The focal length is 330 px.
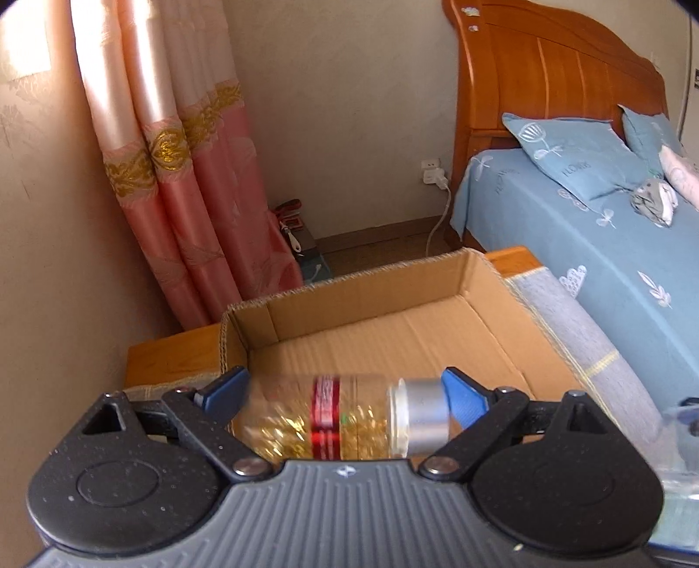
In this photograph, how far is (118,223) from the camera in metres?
0.38

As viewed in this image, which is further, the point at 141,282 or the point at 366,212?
the point at 366,212

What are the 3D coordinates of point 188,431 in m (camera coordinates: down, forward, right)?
(0.034, 0.070, -0.040)

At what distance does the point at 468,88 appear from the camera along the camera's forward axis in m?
0.84

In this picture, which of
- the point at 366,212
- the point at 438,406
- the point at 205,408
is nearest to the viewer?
the point at 205,408

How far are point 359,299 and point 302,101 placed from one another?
85.9 centimetres

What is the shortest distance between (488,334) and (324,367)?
168 mm

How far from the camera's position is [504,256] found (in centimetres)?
41.3

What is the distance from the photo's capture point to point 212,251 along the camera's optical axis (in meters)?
0.44

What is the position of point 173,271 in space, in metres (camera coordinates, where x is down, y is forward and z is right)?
(-0.033, 0.415, -0.244)

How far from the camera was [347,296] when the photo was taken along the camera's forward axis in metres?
0.30

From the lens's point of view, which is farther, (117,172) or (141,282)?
(141,282)

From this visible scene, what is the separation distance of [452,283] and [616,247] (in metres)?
0.61

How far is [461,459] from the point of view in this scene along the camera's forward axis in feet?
0.20

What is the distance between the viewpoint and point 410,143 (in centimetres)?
109.6

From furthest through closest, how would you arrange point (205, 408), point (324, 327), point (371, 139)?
point (371, 139)
point (324, 327)
point (205, 408)

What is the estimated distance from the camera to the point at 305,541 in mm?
41

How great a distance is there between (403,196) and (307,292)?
1.07m

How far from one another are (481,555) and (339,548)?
0.89 inches

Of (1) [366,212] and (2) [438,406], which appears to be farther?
(1) [366,212]

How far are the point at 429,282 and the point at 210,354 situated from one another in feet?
0.80

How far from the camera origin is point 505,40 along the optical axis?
75.1 cm

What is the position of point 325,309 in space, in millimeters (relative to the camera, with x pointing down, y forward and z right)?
(14, 306, -20)
